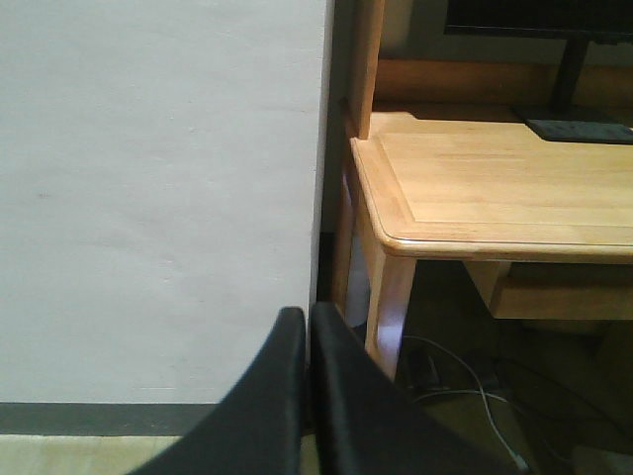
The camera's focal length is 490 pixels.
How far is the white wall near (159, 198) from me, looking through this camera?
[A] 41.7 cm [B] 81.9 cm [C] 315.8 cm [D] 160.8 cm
[B]
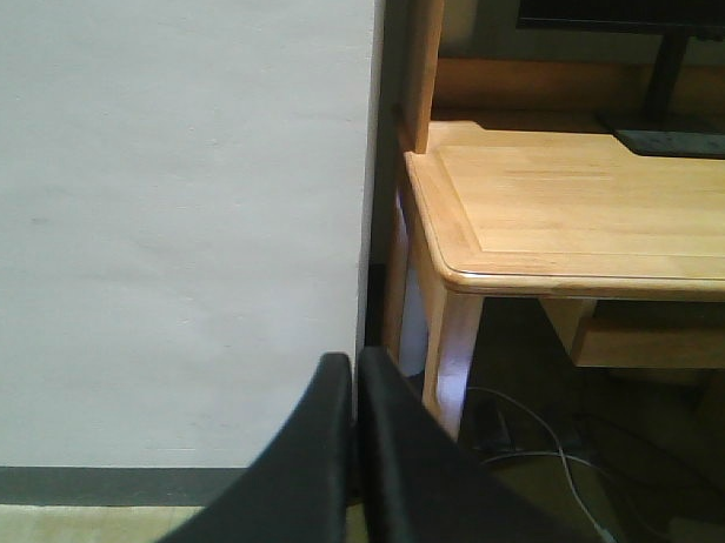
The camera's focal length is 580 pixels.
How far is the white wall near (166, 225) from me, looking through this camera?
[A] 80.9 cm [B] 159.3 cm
[A]
